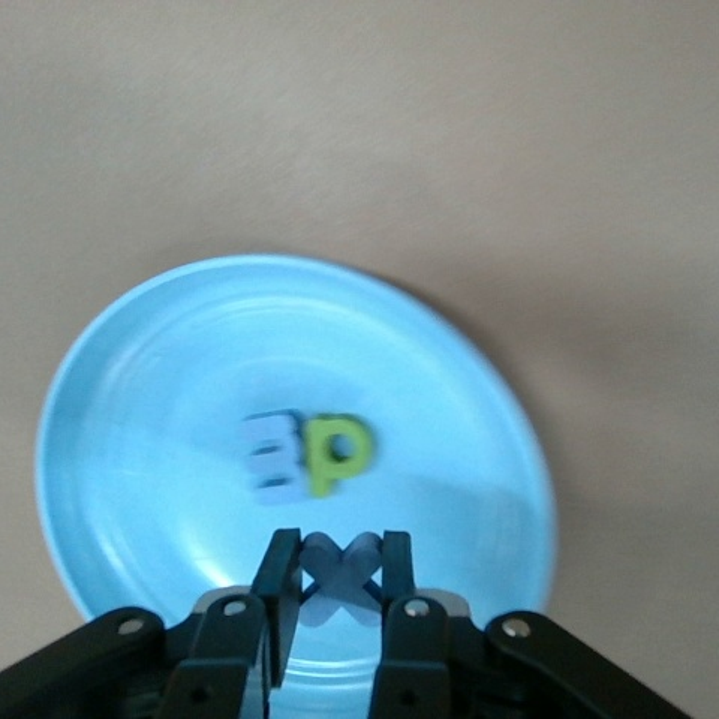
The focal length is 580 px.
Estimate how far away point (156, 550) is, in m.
0.249
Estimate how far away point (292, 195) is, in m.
0.211
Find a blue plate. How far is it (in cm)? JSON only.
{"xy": [164, 508], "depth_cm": 24.4}
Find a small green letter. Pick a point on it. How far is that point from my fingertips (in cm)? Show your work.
Where the fingertips would meet: at (339, 585), depth ≈ 16.4 cm
Small green letter: at (339, 442), depth ≈ 22.1 cm
Forward = object depth − fingertip depth = 22.1 − 16.4 = 5.7 cm
Right of the fingertips ≈ -0.4 cm
Down from the fingertips ≈ -3.3 cm
Straight-line distance = √(forward² + right² + down²) = √(5.7² + (-0.4)² + (-3.3)²) = 6.6 cm
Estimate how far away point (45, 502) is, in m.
0.233
